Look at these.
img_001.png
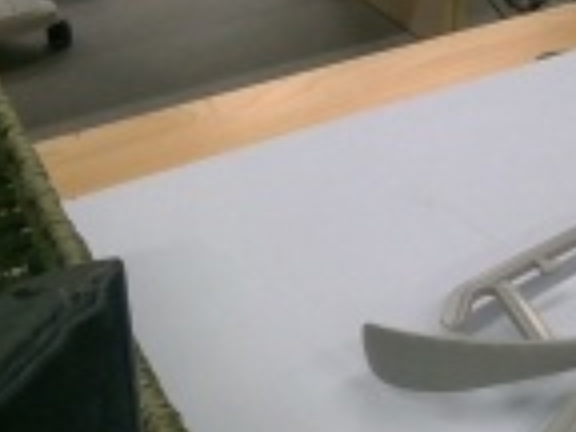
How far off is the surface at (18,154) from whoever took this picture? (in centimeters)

About 26.7 cm.

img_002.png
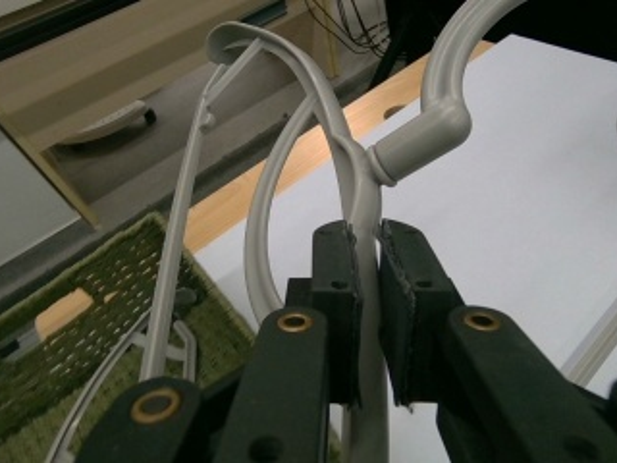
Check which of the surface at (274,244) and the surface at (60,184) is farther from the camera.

The surface at (60,184).

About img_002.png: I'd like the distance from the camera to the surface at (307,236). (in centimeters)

About 47.0 cm.

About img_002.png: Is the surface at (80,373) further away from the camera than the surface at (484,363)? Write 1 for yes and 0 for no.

1

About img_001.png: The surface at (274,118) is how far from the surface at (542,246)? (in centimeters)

About 20.3 cm.

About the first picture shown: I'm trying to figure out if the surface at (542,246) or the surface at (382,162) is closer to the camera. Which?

The surface at (542,246).

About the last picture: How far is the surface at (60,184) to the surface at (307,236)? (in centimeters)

About 120.3 cm.

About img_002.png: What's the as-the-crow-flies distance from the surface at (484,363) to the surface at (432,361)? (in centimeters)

About 1.9 cm.

